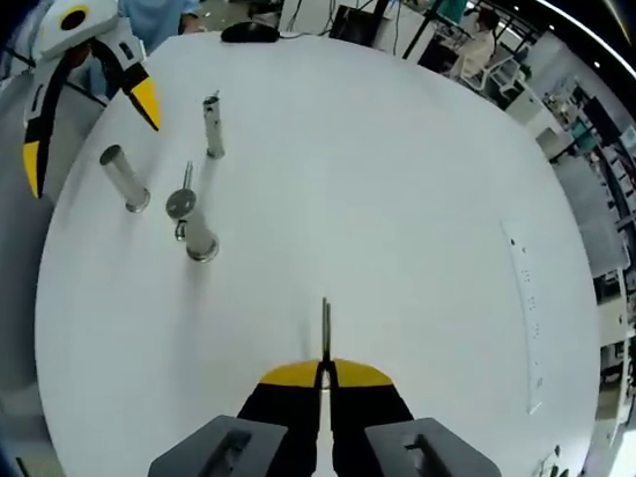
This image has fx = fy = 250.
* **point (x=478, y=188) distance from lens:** 11.7 inches.
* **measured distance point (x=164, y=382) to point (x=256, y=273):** 4.3 inches.
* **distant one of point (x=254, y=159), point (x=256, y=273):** Point (x=254, y=159).
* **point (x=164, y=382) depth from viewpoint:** 5.0 inches.
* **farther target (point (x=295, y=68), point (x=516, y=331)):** Point (x=295, y=68).
